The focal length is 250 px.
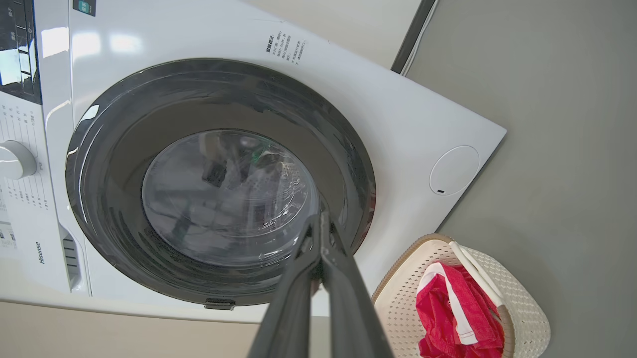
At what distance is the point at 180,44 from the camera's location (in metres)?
0.30

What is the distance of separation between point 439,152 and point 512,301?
10.06 inches

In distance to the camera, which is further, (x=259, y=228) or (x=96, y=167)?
(x=259, y=228)

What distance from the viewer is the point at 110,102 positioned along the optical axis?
29.2 cm

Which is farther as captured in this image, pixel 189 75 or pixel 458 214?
pixel 458 214

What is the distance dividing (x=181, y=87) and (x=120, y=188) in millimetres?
203

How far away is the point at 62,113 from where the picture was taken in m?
0.32

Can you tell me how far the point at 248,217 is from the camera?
0.51 m

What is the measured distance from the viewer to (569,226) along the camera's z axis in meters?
0.37

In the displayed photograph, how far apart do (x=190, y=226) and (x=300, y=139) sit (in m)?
0.30

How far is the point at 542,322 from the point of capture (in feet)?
1.09

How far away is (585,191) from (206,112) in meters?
0.57

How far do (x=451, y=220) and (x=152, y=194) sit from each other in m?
0.62

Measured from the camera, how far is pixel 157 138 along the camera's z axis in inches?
13.35

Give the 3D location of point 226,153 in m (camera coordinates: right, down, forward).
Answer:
(-0.162, -0.044, 0.430)

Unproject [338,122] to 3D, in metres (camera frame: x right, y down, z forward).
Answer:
(0.028, -0.079, 0.341)

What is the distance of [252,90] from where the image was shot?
30.6 cm

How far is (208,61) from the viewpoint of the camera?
0.944 ft

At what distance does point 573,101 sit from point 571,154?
0.10m

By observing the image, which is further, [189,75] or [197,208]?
[197,208]

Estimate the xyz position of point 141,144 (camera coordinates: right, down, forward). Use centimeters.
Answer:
(-24.8, -4.9, 33.7)
